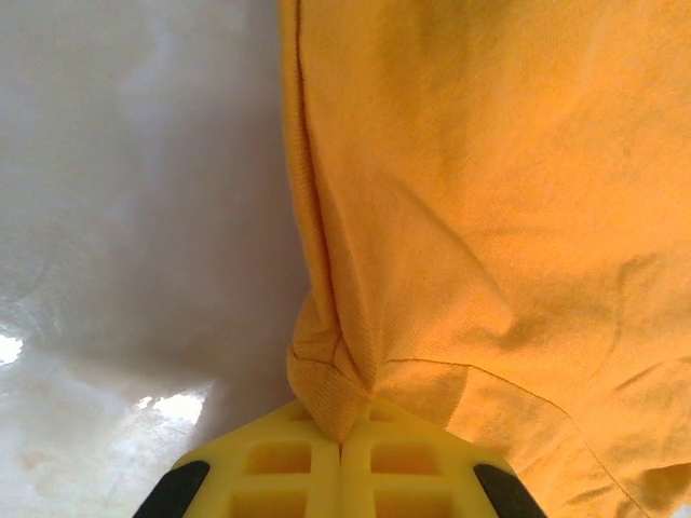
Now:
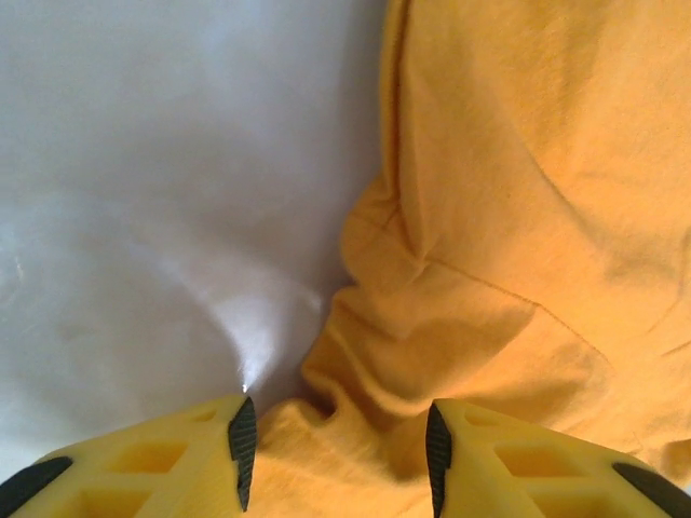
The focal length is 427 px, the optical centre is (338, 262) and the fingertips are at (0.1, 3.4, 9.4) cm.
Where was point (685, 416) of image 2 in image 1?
[658, 446]
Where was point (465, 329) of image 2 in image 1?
[411, 410]
